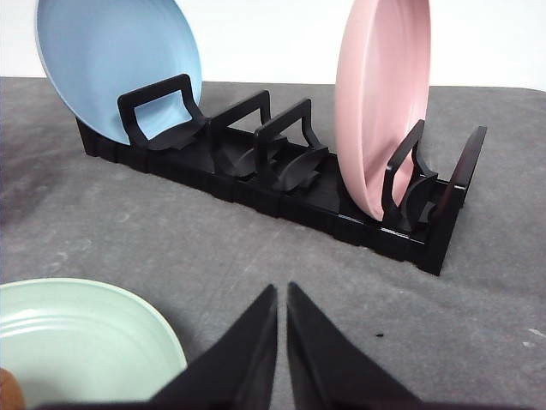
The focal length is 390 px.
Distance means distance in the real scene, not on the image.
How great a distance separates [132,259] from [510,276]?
29.1 centimetres

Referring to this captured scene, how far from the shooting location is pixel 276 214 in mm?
353

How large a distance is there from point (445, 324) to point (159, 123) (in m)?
0.368

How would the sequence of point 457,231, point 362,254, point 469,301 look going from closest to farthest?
point 469,301, point 362,254, point 457,231

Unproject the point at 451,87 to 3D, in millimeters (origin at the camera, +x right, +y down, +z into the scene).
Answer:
(314, -206, 679)

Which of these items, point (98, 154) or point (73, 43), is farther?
point (98, 154)

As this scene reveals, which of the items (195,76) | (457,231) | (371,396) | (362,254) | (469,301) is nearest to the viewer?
(371,396)

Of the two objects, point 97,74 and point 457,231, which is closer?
point 457,231

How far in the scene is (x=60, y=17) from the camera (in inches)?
14.99

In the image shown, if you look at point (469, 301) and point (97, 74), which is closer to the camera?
point (469, 301)

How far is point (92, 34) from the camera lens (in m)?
0.415

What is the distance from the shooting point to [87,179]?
40.9 cm

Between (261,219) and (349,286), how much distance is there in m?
0.107

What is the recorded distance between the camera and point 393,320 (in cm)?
25.9

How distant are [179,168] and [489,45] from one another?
56.8cm

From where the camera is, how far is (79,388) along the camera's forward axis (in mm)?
213

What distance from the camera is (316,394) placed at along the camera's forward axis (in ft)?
0.219

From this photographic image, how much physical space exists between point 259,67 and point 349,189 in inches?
18.51

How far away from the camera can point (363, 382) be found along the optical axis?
0.209 ft

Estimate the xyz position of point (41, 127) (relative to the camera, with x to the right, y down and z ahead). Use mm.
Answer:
(-305, -102, 520)

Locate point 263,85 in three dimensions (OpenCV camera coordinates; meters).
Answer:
(-0.017, -0.211, 0.685)

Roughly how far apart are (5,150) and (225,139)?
25.9cm

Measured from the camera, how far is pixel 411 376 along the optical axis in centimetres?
22.5
